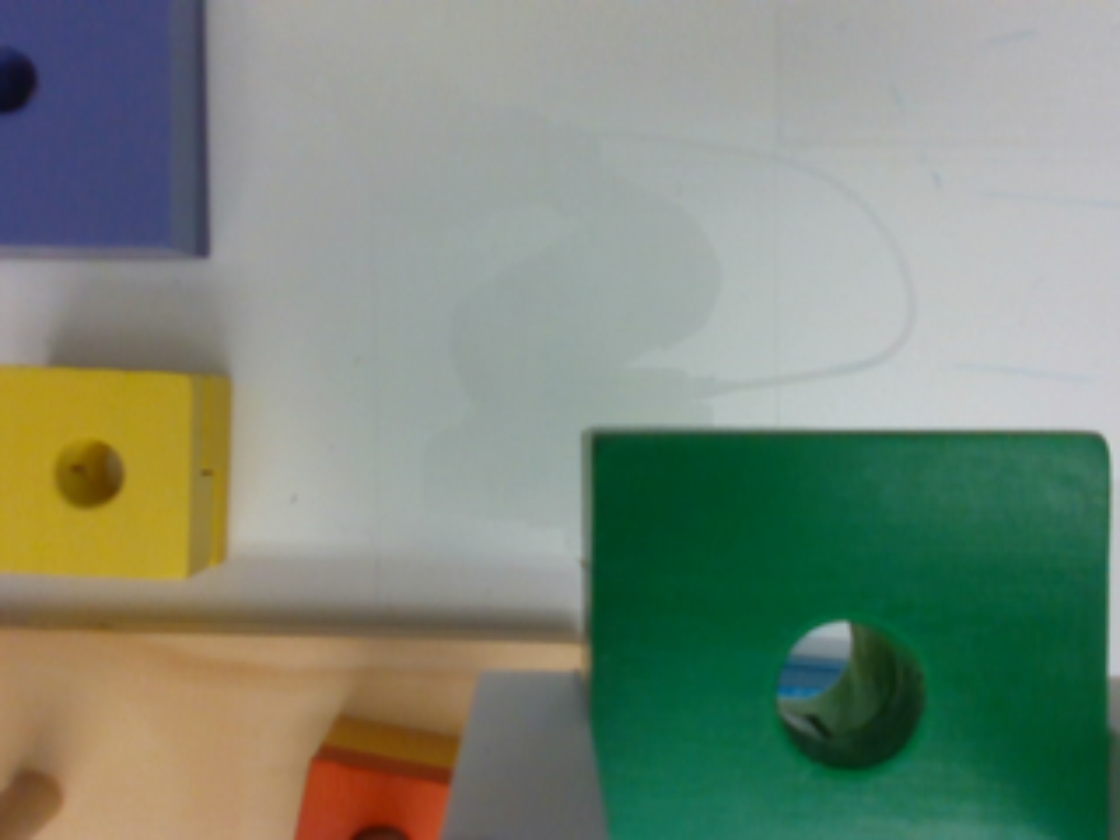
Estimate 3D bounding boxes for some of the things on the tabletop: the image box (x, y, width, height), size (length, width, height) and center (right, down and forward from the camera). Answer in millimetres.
yellow wooden block: [322, 718, 136, 56], [31, 3, 42], [-41, 79, 274] mm

